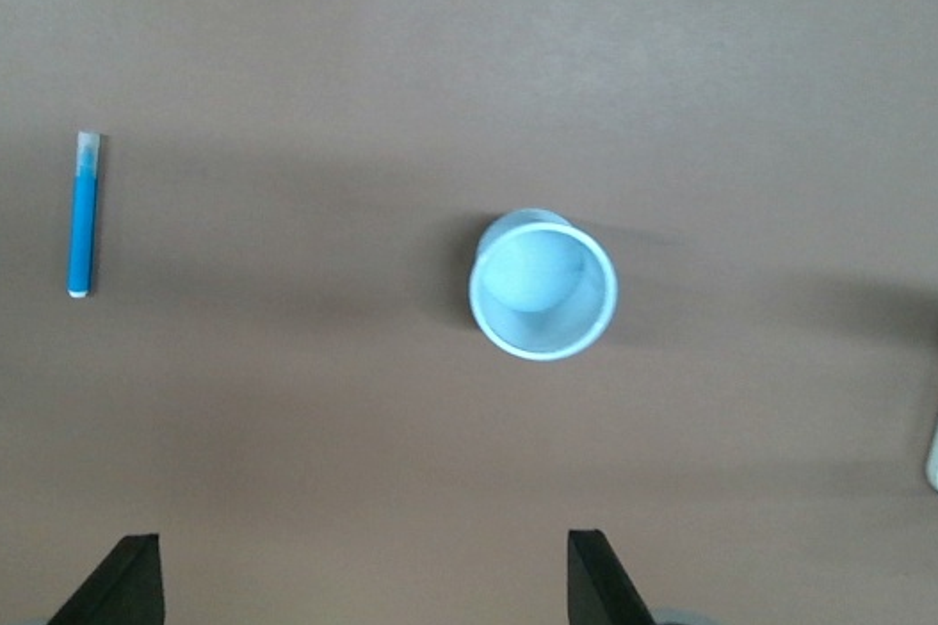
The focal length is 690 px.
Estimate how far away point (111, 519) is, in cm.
61.7
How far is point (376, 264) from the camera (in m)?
0.535
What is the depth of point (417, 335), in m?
0.549
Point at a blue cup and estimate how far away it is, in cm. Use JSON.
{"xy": [543, 280], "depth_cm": 51.9}
